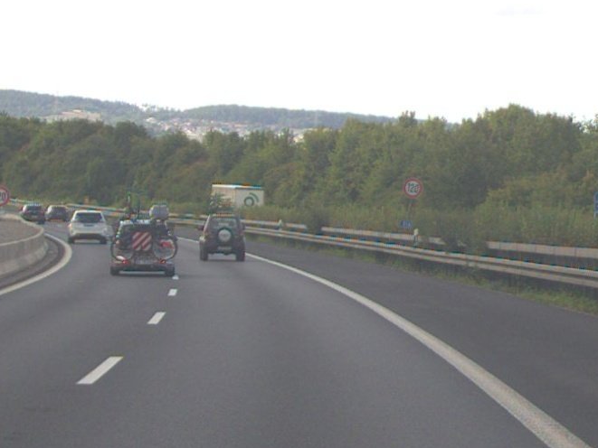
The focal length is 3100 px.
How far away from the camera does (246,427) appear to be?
2341 centimetres

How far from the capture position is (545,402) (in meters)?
26.9

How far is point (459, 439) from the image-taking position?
73.5 ft

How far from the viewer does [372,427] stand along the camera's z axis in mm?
23513

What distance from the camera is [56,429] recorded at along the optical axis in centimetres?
2313

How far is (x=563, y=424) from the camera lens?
2401 cm

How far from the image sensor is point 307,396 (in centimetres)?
2760

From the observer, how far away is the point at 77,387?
28723 mm
